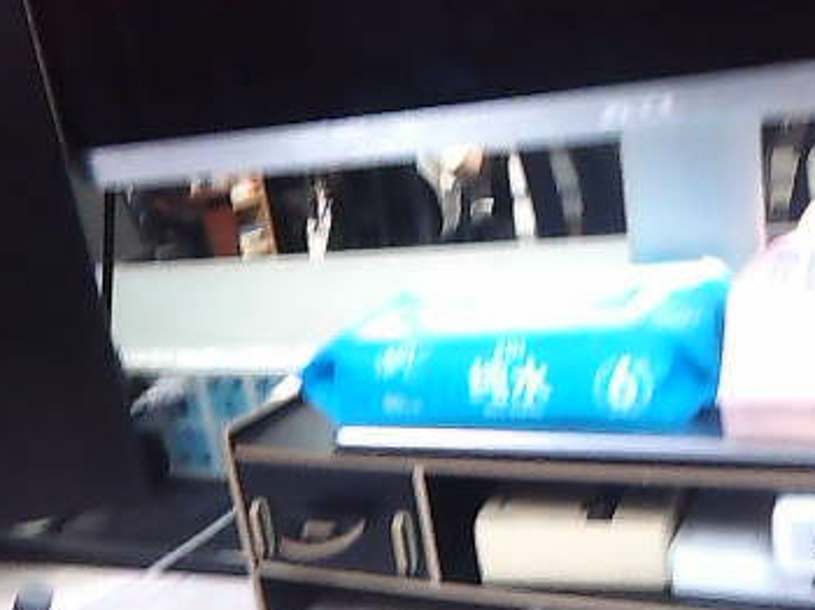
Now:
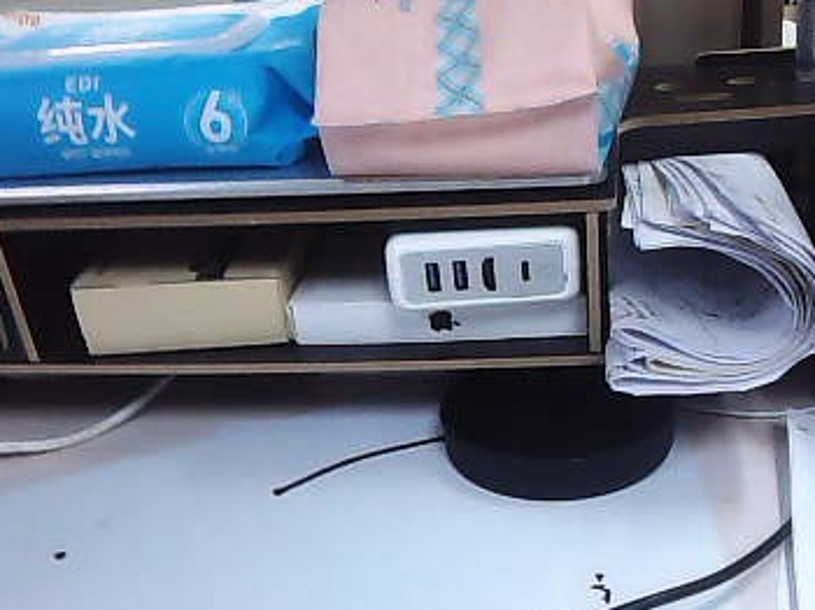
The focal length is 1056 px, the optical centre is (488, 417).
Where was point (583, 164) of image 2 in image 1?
out of view
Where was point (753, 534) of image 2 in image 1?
out of view
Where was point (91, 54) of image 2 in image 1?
[517, 321]
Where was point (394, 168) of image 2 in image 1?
[792, 437]
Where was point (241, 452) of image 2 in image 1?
out of view
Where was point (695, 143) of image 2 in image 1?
out of view
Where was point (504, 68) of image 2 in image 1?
out of view
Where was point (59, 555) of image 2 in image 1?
out of view
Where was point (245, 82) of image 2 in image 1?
[653, 352]
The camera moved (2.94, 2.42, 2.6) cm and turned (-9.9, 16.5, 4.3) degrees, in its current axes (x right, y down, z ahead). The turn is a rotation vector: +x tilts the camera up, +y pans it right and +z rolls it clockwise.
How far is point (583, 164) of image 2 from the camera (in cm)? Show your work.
Match in image 1: out of view, so can't triangulate
Depth by eye ≈ 39.0 cm
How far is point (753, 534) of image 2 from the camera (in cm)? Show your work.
Match in image 1: out of view, so can't triangulate
Depth by eye ≈ 38.4 cm
